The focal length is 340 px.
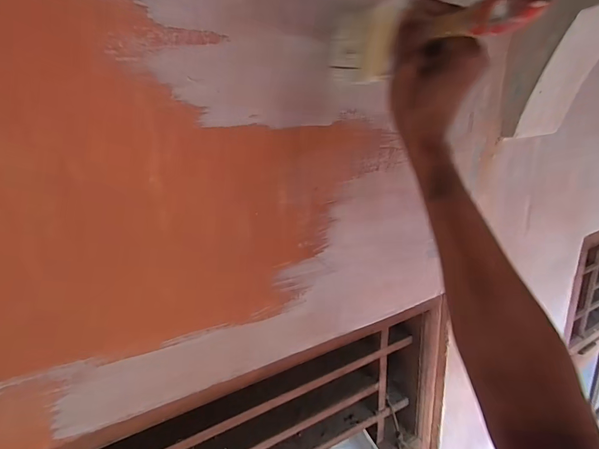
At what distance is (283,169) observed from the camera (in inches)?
14.80

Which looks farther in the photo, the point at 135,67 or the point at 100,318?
the point at 100,318

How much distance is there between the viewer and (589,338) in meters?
1.040

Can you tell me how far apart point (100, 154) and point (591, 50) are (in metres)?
0.641

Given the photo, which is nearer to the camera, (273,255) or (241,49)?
(241,49)

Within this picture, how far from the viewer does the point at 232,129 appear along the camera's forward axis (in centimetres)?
33.3

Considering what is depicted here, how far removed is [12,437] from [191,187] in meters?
0.281

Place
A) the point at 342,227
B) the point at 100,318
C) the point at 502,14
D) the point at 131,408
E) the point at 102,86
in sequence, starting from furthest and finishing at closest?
the point at 342,227 → the point at 131,408 → the point at 100,318 → the point at 102,86 → the point at 502,14

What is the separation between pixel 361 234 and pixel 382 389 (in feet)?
1.146

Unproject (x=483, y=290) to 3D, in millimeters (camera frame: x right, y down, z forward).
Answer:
(136, 49, 262)

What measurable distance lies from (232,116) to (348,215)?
0.643 ft

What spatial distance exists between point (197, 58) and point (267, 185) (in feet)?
0.463

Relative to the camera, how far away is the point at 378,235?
47.3 cm

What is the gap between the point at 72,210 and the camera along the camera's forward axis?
0.283 m

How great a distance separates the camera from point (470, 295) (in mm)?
271

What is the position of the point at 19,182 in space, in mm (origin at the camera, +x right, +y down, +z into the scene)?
(-225, -34, 263)

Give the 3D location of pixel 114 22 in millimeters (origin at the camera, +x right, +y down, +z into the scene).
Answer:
(-149, -163, 265)

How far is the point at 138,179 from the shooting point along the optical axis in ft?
0.998

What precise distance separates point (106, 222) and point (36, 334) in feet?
0.372

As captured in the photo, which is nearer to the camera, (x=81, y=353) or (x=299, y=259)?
(x=81, y=353)

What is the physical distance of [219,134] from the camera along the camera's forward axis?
0.328m

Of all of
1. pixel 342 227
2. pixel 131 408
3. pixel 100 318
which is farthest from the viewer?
pixel 342 227

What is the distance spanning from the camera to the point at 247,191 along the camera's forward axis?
1.187 feet
